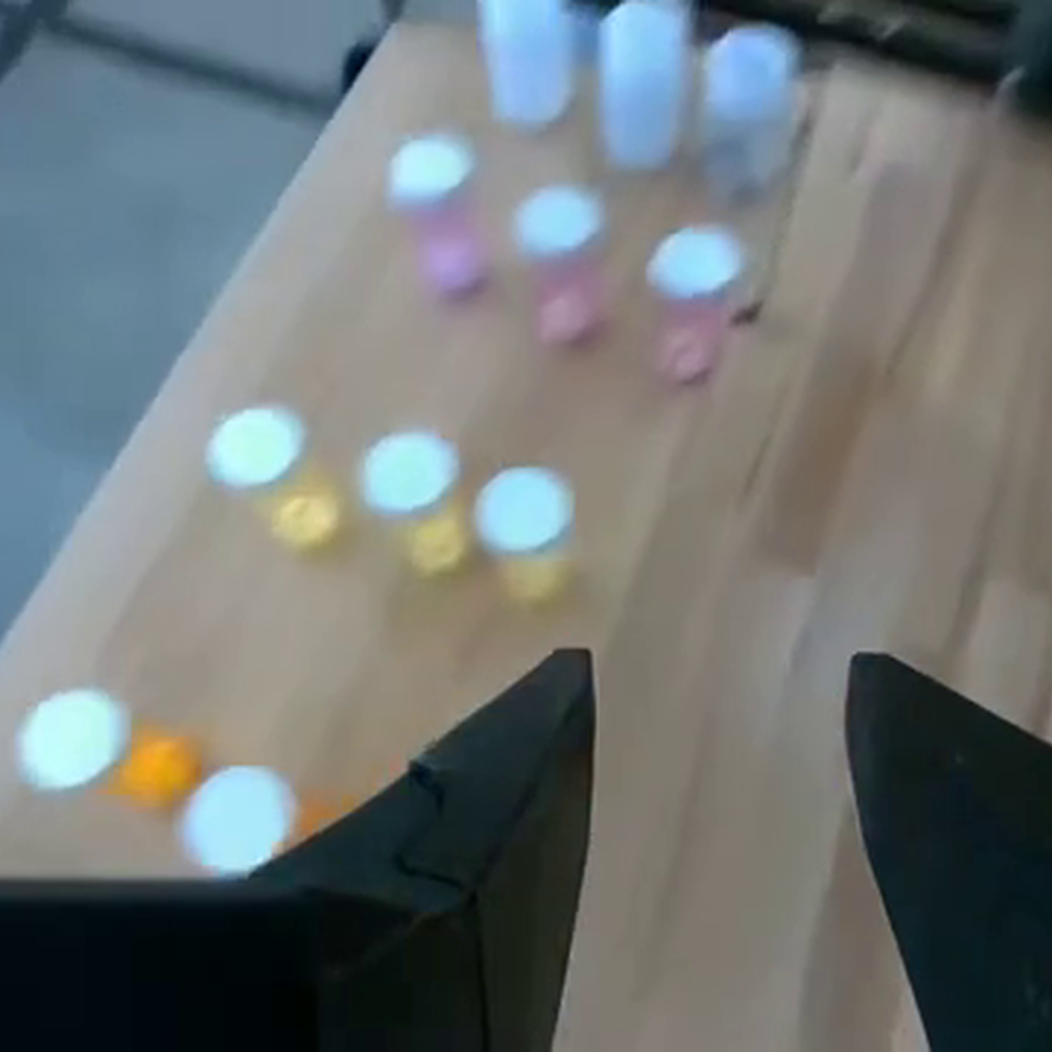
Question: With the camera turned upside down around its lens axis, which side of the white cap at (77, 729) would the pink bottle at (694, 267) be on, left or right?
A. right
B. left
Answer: B

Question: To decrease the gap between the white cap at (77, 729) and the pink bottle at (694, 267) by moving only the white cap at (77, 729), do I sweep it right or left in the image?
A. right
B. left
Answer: A

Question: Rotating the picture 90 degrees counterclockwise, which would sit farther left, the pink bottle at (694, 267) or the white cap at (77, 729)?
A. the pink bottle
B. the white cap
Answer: A

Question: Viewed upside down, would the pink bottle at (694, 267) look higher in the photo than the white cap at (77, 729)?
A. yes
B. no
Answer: B

